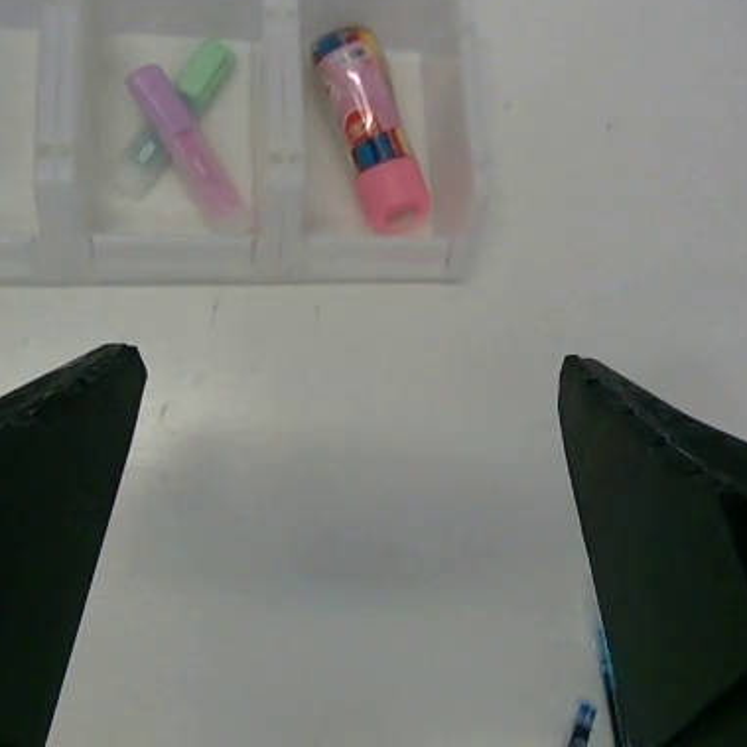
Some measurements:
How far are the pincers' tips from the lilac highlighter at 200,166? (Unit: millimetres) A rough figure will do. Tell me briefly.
About 356 millimeters straight-line.
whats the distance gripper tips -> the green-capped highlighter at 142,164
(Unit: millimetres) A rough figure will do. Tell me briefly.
374 millimeters away.
